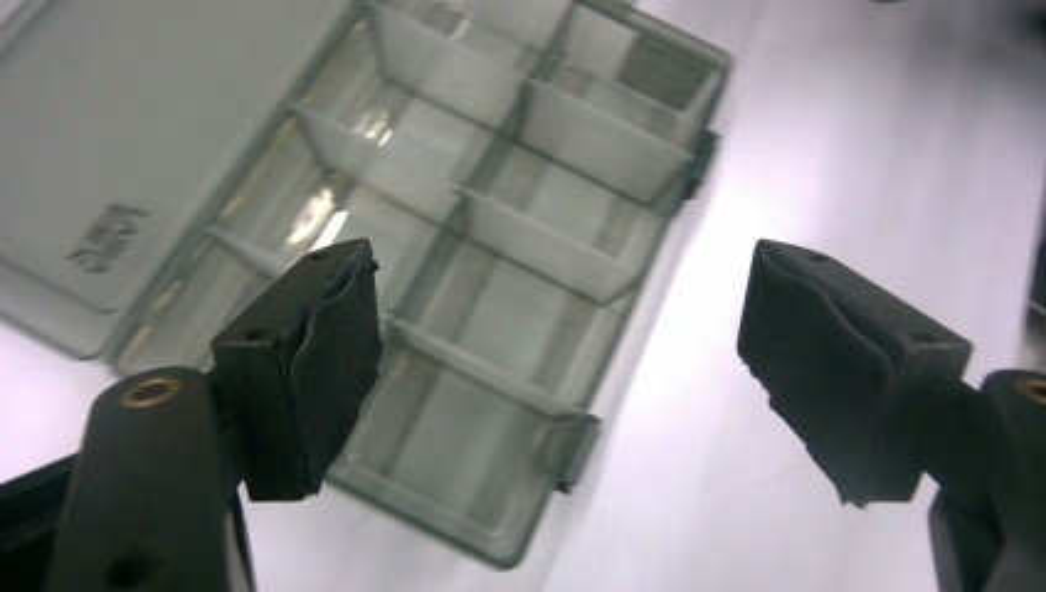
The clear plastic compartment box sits 0.225m from the camera.
